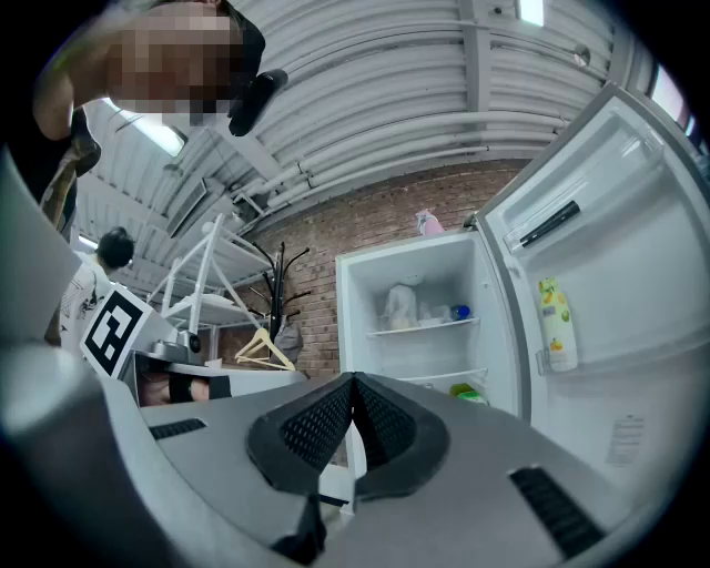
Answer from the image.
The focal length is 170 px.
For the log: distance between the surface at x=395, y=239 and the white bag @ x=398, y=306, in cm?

59.2 cm

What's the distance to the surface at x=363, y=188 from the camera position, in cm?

137.5 cm

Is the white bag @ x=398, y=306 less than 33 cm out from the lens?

No

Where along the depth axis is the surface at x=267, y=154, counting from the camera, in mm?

1175 mm

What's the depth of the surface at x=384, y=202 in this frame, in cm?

124.6 cm

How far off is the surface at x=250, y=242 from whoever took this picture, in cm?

169.7 cm

